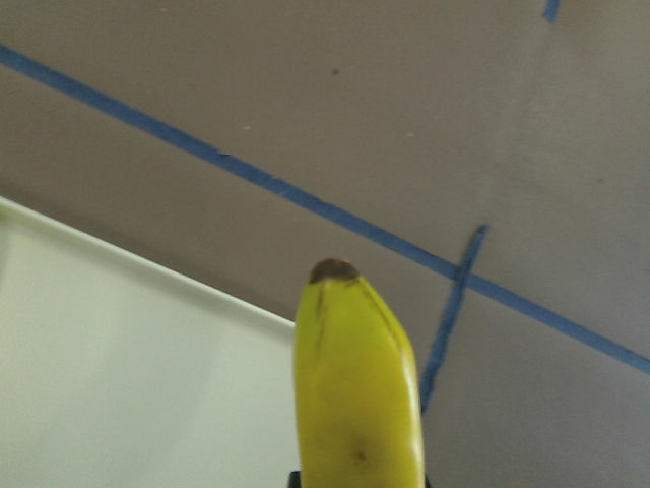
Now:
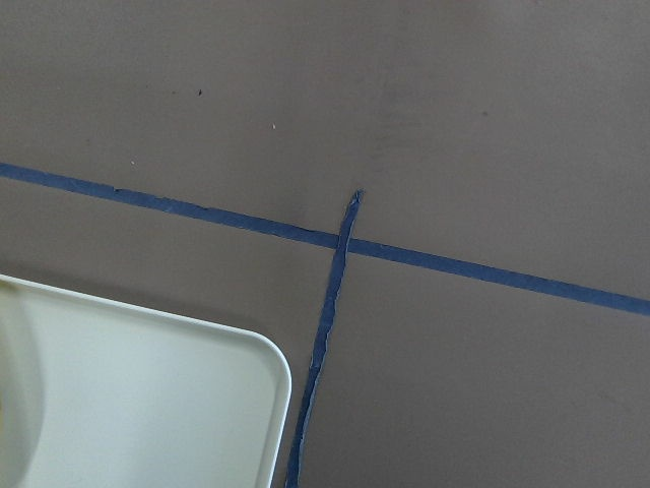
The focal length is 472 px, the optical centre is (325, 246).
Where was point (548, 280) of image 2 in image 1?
[633, 351]
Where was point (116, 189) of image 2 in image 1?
[221, 153]
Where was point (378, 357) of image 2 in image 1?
[480, 405]
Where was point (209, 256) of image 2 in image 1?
[320, 260]
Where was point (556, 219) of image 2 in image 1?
[645, 294]
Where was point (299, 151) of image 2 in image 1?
[432, 168]
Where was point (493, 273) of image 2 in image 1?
[590, 337]
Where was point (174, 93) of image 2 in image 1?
[308, 62]
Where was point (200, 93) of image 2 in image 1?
[335, 72]
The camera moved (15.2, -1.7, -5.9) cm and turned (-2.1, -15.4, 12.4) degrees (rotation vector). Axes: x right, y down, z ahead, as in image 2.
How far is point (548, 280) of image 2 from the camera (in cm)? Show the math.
Same point in image 1: (633, 351)
Lens distortion: small
Corrected for the turn = (633, 351) rotated by (2.1, 15.4, -12.4) degrees = (875, 256)
Parallax in x = 875 - 548 = 327 px
Pixels from centre = 875 - 325 = 550 px
Depth = (focal length * move right - pixels from centre * move ahead) / parallax = (472 * 15.2 - 550 * (-5.9)) / 327 = (7174.4 - (-3245)) / 327 = 10419.4 / 327 = 31.9 cm
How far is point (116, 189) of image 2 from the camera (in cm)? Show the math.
Same point in image 1: (221, 153)
Lens distortion: small
Corrected for the turn = (221, 153) rotated by (2.1, 15.4, -12.4) degrees = (329, 148)
Parallax in x = 329 - 116 = 213 px
Pixels from centre = 329 - 325 = 4 px
Depth = (focal length * move right - pixels from centre * move ahead) / parallax = (472 * 15.2 - 4 * (-5.9)) / 213 = (7174.4 - (-23.6)) / 213 = 7198 / 213 = 33.8 cm
